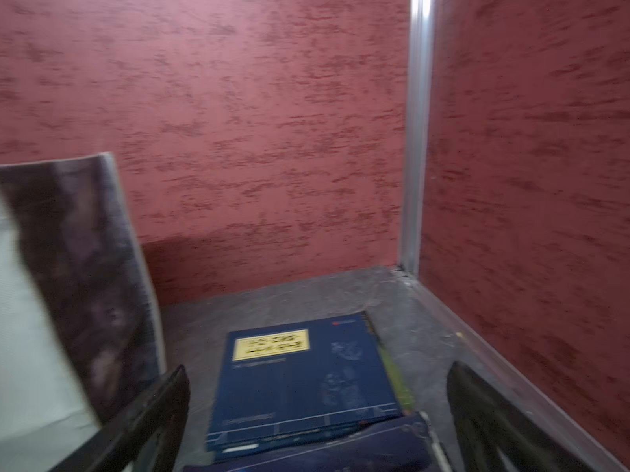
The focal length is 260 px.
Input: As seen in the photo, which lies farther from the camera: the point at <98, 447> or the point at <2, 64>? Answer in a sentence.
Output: The point at <2, 64> is more distant.
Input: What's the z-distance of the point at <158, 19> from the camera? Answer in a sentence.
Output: The depth is 16.5 inches.
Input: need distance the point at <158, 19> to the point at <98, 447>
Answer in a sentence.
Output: My estimate is 21.8 inches.
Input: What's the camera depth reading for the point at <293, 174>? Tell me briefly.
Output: Around 21.7 inches.
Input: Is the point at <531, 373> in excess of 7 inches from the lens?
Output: Yes.
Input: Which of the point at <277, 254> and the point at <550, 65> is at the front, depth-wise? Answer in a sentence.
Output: The point at <550, 65> is in front.
